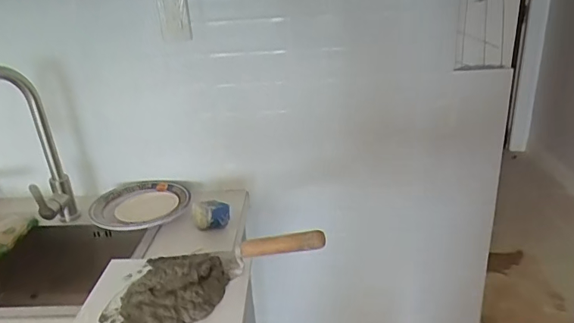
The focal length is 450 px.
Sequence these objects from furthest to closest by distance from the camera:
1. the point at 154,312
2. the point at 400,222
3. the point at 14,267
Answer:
the point at 400,222 > the point at 14,267 > the point at 154,312

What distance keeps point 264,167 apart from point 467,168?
0.58m

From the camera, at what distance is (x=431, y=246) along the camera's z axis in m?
1.45

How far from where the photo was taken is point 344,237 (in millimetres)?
1430

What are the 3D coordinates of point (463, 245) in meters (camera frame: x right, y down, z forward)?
(0.573, 0.272, 1.470)

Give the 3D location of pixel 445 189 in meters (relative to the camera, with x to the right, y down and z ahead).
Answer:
(0.465, 0.081, 1.324)

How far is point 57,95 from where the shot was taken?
3.833 ft

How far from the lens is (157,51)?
1.16 m

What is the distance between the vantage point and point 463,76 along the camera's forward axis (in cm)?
115.2

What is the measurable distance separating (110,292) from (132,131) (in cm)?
61.5

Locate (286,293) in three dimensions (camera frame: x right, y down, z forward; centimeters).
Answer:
(-0.1, 44.8, 154.0)

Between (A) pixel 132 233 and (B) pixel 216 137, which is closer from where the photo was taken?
(A) pixel 132 233

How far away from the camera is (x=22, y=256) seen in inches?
47.26

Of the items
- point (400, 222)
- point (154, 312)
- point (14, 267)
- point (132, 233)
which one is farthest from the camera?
point (400, 222)

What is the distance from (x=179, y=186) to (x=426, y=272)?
871mm

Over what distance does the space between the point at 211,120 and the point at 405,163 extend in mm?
542

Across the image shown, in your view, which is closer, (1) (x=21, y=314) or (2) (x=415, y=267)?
(1) (x=21, y=314)

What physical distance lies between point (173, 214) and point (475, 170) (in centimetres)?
85.0

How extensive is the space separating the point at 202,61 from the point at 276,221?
55.5 centimetres

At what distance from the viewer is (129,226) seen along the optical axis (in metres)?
1.09

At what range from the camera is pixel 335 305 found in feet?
5.18

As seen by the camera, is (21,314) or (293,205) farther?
(293,205)

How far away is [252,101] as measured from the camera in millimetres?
1121
